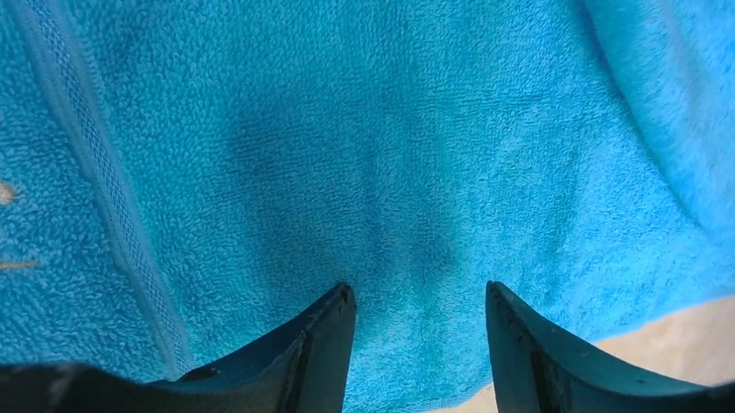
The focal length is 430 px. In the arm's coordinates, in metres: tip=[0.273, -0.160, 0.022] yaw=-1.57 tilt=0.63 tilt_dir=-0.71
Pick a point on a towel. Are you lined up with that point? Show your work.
Towel: at (258, 151)
Going straight down, the gripper lands at: (403, 277)
Gap right in the image ≈ -0.045 m
Gap up in the image ≈ 0.052 m
Image right, in the arm's axes = (cos(yaw), sin(yaw)) = (cos(-1.57), sin(-1.57)) = (0.001, -1.000)
Image up, in the arm's axes = (-sin(yaw), cos(yaw)) = (1.000, 0.001)
Move = gap right × image right + gap up × image up = -0.045 × (0.001, -1.000) + 0.052 × (1.000, 0.001) = (0.052, 0.045) m
Target = tip + move = (0.273, -0.160) + (0.052, 0.045) = (0.325, -0.115) m
Distance to move = √(0.052² + 0.045²) = 0.069 m
Lined up (within 0.02 m)? 0.069 ≥ 0.02, so no
